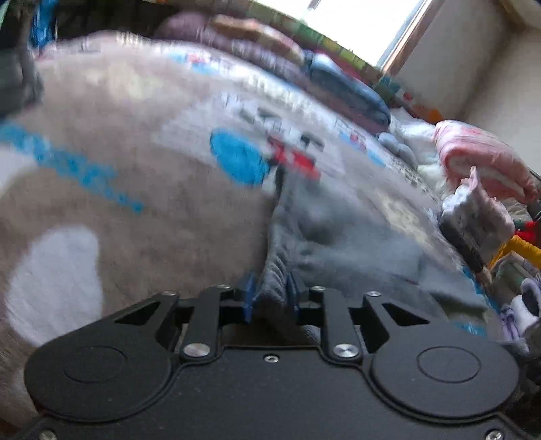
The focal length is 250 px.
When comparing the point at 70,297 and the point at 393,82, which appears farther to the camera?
the point at 393,82

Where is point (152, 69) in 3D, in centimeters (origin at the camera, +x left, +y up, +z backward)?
(22.8, 28.5, -38.3)

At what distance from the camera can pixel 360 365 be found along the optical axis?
5.5 cm

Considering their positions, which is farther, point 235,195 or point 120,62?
point 120,62

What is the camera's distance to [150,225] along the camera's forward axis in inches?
6.47

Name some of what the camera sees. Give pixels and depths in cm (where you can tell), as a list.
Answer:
- beige blanket (142, 142): 22.0 cm
- grey garment (338, 237)
- pink blanket (479, 156)

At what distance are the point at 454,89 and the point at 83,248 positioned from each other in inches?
90.94

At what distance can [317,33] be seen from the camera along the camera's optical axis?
1295 millimetres

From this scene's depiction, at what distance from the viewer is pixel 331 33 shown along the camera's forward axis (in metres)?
1.383

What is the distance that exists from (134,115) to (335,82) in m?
1.193

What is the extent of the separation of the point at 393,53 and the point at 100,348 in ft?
7.016

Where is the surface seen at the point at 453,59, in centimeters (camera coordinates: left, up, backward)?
(-141.6, 123.8, -127.4)

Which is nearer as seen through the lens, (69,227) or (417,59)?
(69,227)

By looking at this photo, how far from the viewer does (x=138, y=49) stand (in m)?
0.431

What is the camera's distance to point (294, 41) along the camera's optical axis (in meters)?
1.339

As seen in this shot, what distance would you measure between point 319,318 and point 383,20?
2.077 meters

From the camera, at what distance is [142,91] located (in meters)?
0.297

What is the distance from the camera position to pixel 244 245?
0.206 meters
